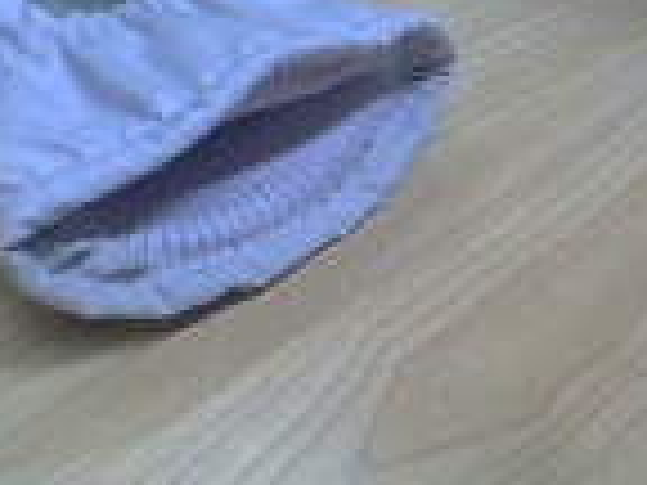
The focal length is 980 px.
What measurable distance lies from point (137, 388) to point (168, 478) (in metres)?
0.019

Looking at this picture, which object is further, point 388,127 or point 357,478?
point 388,127

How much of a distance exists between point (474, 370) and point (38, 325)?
0.079m

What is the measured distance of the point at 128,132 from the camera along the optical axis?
0.563 ft

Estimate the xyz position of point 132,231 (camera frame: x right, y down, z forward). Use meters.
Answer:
(-0.035, -0.002, 0.175)

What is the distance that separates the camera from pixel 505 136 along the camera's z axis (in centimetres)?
24.6

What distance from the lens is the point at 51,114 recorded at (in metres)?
0.171

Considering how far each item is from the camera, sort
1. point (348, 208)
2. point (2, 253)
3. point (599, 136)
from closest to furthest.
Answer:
point (2, 253), point (348, 208), point (599, 136)

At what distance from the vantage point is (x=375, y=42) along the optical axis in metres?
0.198

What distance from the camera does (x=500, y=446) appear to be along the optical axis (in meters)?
0.172

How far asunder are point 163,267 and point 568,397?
0.241 ft

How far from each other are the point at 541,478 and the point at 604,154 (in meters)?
0.100

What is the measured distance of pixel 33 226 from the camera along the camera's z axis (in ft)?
0.497

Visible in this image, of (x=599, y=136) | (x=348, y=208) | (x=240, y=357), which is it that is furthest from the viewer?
(x=599, y=136)

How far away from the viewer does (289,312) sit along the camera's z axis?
0.619ft

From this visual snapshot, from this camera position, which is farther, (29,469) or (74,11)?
(74,11)

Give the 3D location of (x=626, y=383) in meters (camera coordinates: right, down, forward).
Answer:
(0.052, 0.024, 0.188)

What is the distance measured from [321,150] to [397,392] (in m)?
0.057

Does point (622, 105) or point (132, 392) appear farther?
point (622, 105)

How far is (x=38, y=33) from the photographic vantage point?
196 mm

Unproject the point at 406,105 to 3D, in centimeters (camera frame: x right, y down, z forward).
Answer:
(1.8, -3.1, 22.4)

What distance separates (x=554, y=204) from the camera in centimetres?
22.7

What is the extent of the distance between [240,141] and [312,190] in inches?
0.70
